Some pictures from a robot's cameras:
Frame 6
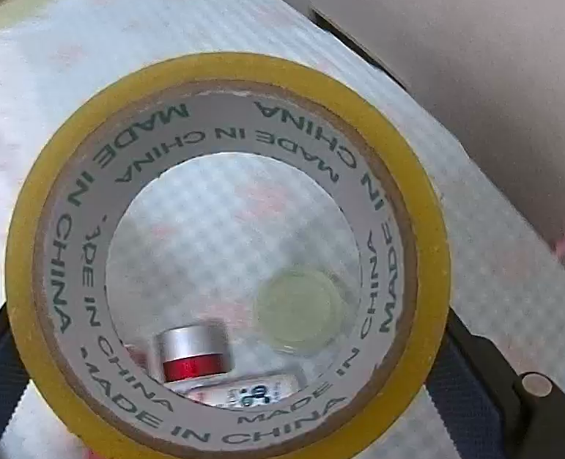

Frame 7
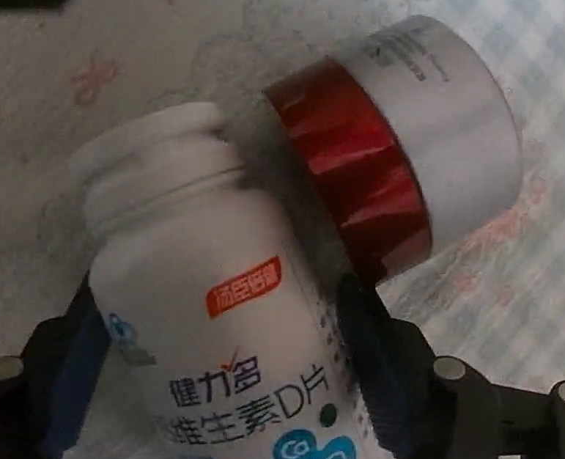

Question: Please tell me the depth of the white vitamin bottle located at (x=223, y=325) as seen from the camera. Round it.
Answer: I'd estimate 3 inches.

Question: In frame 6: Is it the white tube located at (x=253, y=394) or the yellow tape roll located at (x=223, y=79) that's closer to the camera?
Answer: Looks like the yellow tape roll.

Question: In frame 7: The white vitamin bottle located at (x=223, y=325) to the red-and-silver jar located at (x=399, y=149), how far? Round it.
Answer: About 2 inches, straight-line.

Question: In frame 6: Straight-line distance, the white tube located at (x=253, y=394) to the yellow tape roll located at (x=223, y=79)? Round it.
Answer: About 11 inches apart.

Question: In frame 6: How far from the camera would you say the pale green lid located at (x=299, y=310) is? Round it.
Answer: The depth is 14 inches.

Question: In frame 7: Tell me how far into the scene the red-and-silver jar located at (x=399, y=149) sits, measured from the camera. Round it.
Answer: Approximately 3 inches.

